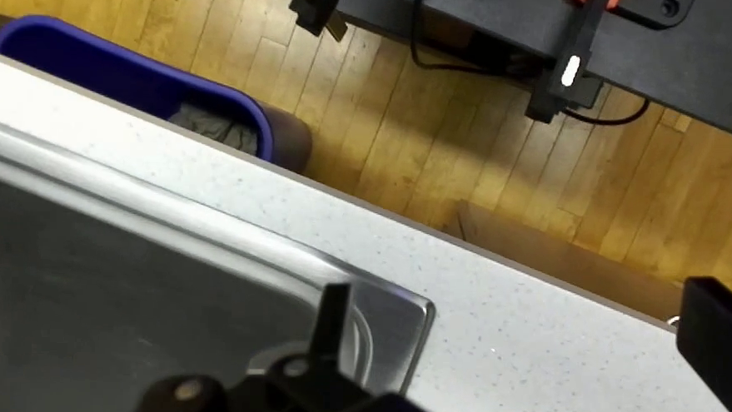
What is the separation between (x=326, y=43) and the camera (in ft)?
4.288

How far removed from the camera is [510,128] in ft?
4.183

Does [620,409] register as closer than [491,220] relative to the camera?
Yes

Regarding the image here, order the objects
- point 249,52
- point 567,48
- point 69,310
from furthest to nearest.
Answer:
point 249,52, point 69,310, point 567,48

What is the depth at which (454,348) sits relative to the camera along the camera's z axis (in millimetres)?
426

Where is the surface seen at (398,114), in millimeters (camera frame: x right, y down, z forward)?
(71, -195, 1306)

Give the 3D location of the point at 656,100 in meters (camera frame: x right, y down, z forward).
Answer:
(0.199, -0.072, 0.408)

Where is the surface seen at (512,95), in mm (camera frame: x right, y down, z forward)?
(307, -231, 1265)

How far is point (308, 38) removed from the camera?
1.311 metres

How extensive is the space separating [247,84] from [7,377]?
33.75 inches

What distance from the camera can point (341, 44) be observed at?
4.272ft

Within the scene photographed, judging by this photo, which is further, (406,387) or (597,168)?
(597,168)

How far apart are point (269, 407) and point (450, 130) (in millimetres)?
1215

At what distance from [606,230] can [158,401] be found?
1291 millimetres

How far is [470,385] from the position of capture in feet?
1.403

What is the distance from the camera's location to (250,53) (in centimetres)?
133.4

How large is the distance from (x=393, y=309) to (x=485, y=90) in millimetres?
933

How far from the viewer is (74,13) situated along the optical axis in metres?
1.372

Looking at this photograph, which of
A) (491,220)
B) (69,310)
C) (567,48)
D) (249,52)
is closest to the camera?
(567,48)

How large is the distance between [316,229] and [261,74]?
973mm

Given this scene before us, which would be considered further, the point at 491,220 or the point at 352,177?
the point at 352,177

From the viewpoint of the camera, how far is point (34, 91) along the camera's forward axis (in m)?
0.449

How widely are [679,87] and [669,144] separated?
922 millimetres
